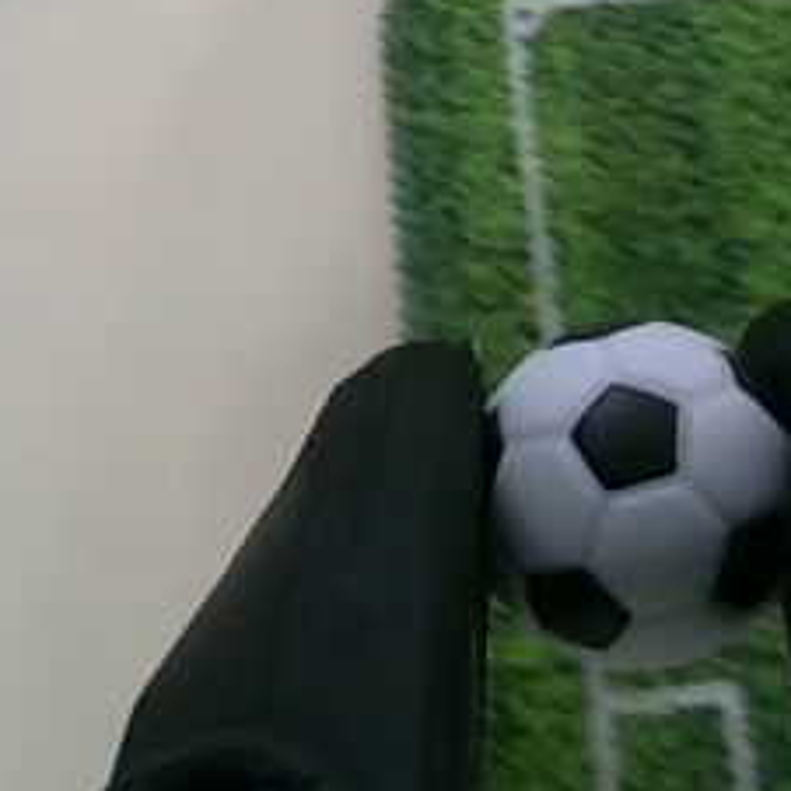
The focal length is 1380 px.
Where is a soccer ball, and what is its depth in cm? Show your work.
Location: (638, 509)
Endpoints: (637, 327), (647, 663)
Span in the image = √((647 - 637)² + (663 - 327)²) = 336 px
Physical span ≈ 2.2 cm
Distance = focal length · physical span / span in the image = 1380 · 2.2 / 336 = 9.0 cm
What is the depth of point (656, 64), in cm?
13.8
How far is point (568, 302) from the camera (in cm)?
12.7
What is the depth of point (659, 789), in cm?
10.8
